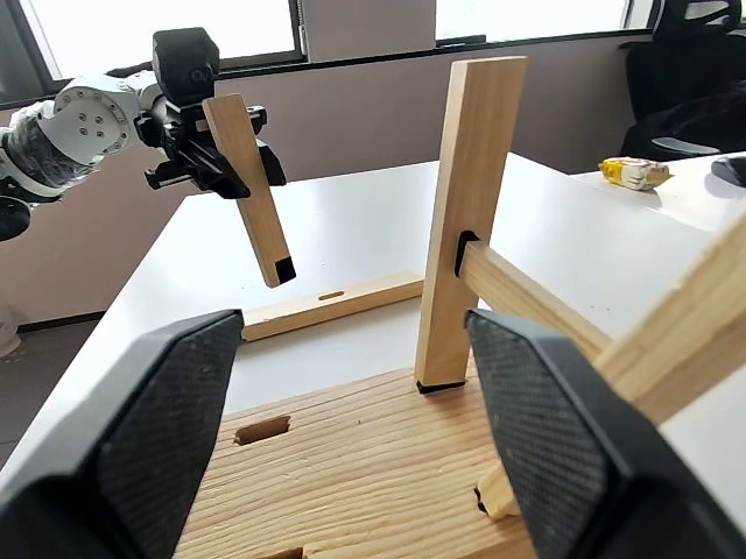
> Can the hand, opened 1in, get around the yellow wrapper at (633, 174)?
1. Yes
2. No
2.
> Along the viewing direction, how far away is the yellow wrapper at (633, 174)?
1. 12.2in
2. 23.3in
2.
